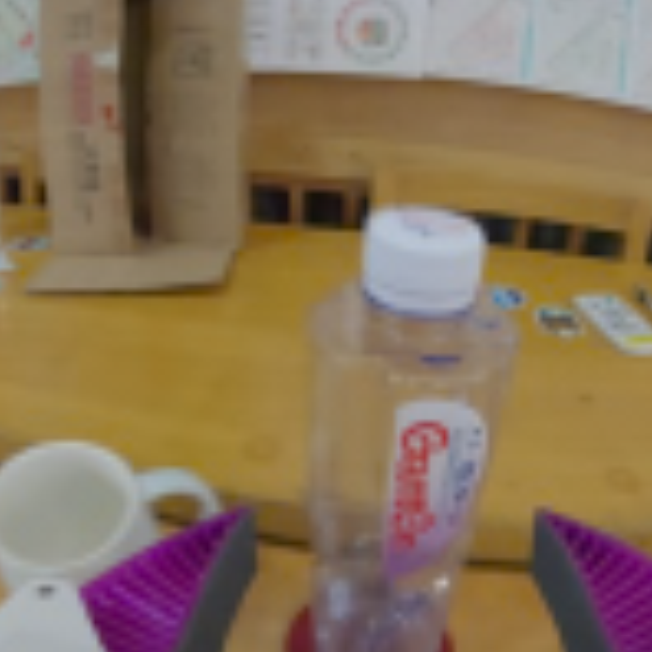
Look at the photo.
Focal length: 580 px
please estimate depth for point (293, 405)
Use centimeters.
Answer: 39.1cm
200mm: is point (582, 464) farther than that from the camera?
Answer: yes
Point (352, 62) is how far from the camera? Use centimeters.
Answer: 64.3cm
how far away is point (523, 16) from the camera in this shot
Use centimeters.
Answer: 57.8cm
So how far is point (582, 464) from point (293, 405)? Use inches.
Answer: 7.7in
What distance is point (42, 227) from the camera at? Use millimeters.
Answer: 696mm
